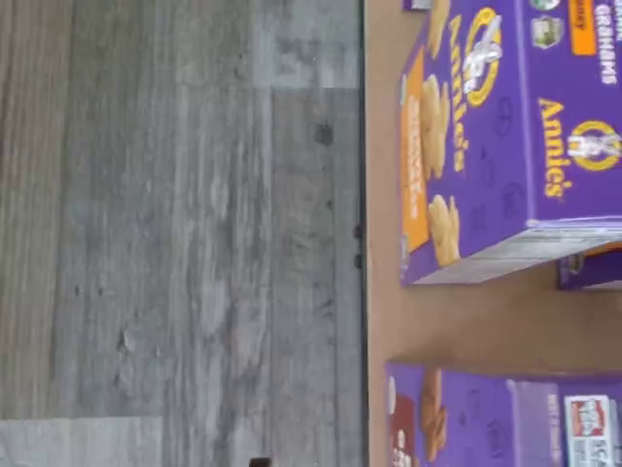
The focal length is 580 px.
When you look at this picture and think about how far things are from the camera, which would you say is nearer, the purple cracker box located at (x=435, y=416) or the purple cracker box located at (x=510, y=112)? the purple cracker box located at (x=510, y=112)
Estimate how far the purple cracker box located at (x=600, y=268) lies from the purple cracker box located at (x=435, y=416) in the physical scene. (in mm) about 148 millimeters
